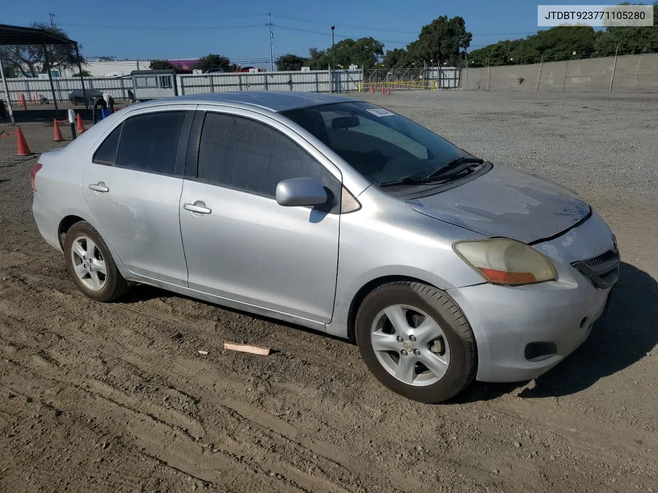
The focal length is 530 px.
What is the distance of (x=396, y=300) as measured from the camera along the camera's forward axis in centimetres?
298

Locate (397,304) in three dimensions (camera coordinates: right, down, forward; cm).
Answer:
(39, 33, 298)

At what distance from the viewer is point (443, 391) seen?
2963 millimetres

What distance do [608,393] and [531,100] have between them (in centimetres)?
2838

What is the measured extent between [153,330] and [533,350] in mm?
2775

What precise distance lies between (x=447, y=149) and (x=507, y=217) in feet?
4.15

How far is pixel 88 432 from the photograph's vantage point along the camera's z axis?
2906 mm

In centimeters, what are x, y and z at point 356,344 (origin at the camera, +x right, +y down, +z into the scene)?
(19, 68, 368)

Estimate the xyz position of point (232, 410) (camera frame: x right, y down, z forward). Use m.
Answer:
(-0.56, 0.96, 3.07)

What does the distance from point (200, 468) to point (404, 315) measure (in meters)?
1.34

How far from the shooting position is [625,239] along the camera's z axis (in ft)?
18.1

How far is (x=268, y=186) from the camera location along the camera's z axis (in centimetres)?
348

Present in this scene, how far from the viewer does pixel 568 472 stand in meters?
2.54

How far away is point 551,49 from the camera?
60906 mm

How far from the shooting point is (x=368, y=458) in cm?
267

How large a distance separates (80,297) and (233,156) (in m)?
2.18

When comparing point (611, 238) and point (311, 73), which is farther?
point (311, 73)

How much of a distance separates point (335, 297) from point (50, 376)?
1967mm

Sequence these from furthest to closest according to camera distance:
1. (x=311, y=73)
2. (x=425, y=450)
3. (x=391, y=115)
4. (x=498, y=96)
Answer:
(x=311, y=73)
(x=498, y=96)
(x=391, y=115)
(x=425, y=450)

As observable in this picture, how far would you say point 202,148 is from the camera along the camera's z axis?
12.5ft

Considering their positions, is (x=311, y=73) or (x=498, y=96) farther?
(x=311, y=73)

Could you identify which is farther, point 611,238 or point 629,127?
point 629,127

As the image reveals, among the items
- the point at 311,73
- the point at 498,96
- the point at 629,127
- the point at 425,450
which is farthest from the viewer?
the point at 311,73
